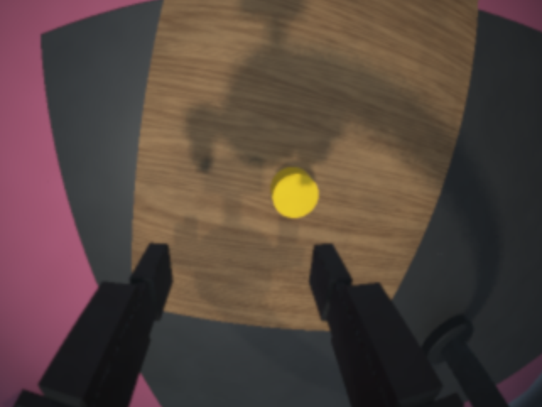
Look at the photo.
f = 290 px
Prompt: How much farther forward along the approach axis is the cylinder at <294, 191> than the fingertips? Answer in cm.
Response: 9 cm ahead.

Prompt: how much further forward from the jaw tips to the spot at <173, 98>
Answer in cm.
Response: The spot at <173, 98>: 11 cm.

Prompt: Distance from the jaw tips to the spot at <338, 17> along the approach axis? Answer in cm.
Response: Roughly 11 cm.

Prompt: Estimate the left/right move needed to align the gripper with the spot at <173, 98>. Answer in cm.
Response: Best guess: 5 cm left.

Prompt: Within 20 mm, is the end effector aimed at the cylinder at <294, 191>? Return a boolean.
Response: false

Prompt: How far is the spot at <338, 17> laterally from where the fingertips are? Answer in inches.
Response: Close to 3 in right.

